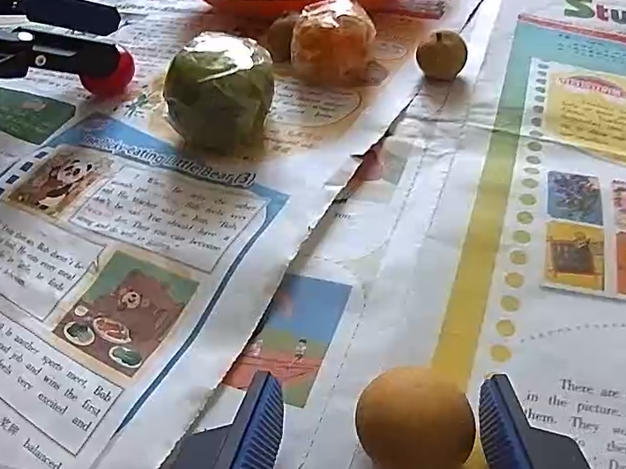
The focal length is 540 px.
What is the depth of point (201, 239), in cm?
17.1
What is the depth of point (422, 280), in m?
0.16
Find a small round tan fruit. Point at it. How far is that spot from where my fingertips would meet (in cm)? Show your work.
Where the fingertips would meet: at (384, 404), depth ≈ 12.9 cm
Small round tan fruit: at (413, 415), depth ≈ 10.9 cm
Forward = object depth - fingertip depth = 10.9 - 12.9 = -2.0 cm
Right of the fingertips ≈ 0.6 cm
Down from the fingertips ≈ -0.3 cm
Distance = sqrt(forward^2 + right^2 + down^2) = sqrt((-2.0)^2 + 0.6^2 + (-0.3)^2) = 2.1 cm
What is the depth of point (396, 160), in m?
0.20
